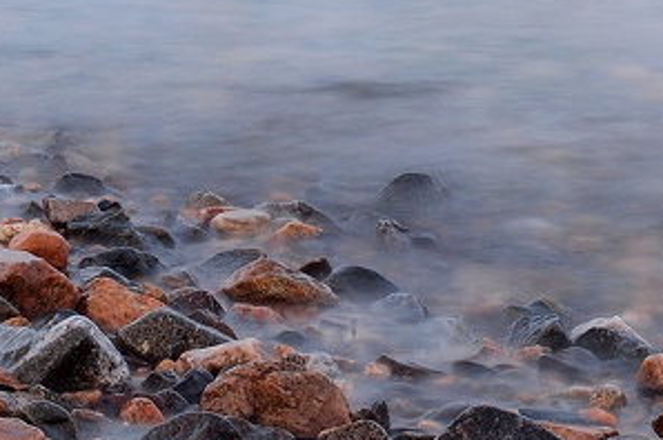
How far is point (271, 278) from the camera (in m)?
3.31
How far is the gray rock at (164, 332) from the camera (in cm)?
293.0
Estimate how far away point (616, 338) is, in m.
3.03
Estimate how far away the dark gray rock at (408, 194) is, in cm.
412.9
